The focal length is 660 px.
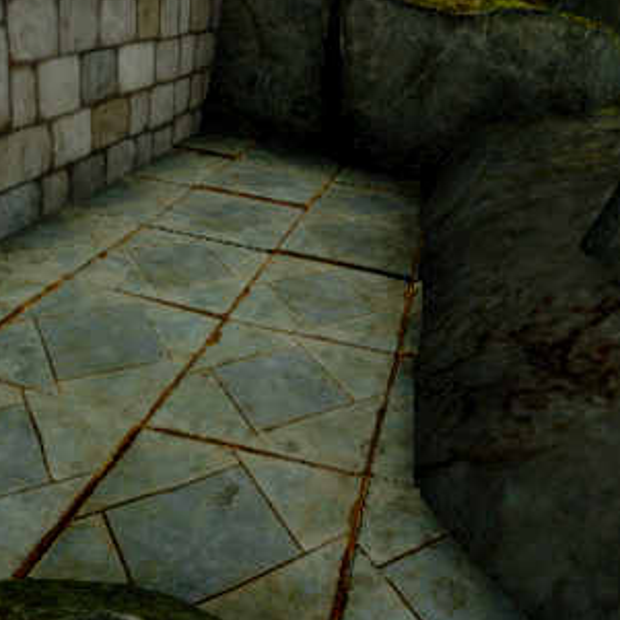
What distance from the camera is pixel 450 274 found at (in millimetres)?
3390

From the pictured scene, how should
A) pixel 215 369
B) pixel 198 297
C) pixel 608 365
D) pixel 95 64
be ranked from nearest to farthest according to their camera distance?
pixel 608 365 < pixel 215 369 < pixel 198 297 < pixel 95 64

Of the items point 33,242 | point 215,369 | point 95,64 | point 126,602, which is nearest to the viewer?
point 126,602

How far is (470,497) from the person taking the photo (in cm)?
213

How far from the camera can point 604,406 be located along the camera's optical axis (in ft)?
7.07

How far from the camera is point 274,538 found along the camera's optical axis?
2040 millimetres

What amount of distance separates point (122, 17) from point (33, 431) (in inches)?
115

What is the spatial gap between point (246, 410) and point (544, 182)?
241 cm

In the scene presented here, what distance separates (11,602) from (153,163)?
420 centimetres

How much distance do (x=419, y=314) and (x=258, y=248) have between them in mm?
1057

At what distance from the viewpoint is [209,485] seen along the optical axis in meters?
2.20

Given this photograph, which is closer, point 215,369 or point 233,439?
point 233,439

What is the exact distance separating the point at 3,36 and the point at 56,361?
1.66m

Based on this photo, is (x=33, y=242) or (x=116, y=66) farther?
(x=116, y=66)

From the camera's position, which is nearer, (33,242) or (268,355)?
(268,355)

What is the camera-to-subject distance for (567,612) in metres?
1.84

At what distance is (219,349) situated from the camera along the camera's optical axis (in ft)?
9.43

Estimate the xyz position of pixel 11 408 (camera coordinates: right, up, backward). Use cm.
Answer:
(-103, -33, -236)

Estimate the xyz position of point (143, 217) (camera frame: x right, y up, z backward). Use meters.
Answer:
(-1.02, 0.59, -4.03)

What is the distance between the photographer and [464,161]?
15.2 feet

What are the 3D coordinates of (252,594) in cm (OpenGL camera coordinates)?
(-15, -74, -187)

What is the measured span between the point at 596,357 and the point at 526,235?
3.66ft

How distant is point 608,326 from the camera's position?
2.48m
